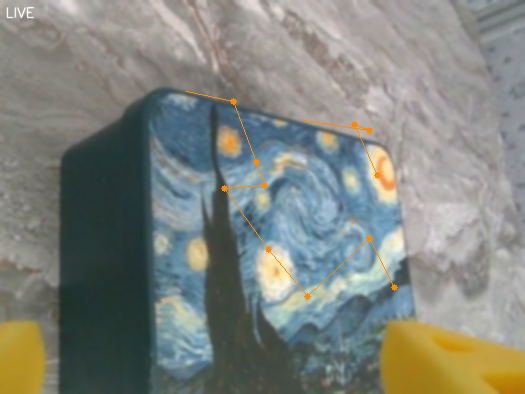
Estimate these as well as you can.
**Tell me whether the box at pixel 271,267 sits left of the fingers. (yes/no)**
No.

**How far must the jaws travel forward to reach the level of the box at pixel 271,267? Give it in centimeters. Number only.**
7.9

